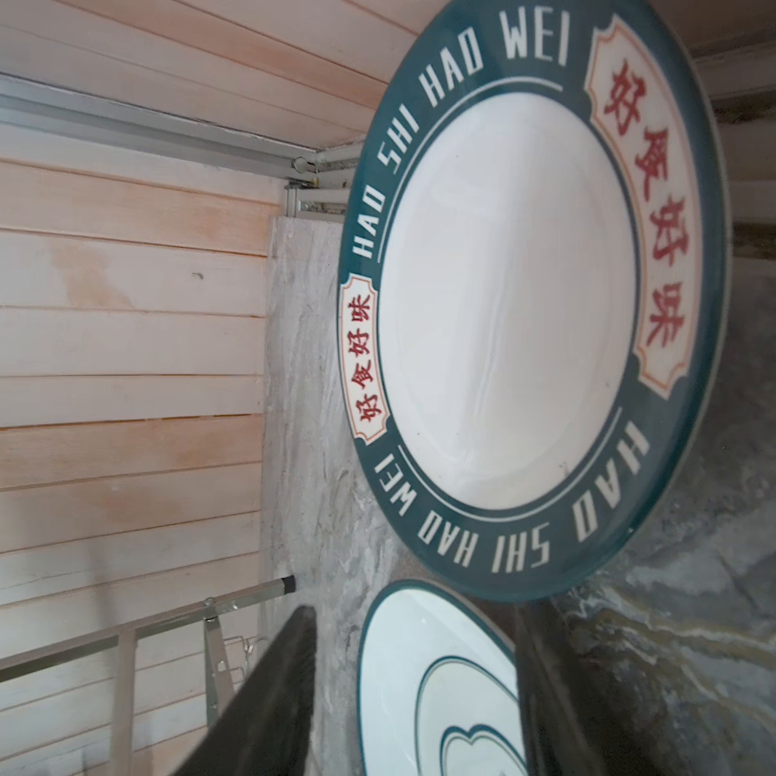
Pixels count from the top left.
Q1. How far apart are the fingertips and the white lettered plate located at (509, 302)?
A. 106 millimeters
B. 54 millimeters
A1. A

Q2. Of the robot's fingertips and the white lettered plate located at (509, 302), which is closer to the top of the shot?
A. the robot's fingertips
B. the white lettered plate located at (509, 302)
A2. B

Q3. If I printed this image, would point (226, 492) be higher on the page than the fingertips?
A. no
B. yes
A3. B

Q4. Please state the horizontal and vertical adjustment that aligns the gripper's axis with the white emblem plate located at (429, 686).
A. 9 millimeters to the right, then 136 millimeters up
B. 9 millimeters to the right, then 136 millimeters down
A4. B

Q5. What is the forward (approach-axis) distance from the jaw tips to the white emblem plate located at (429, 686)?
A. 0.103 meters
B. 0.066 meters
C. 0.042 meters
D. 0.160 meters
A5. B

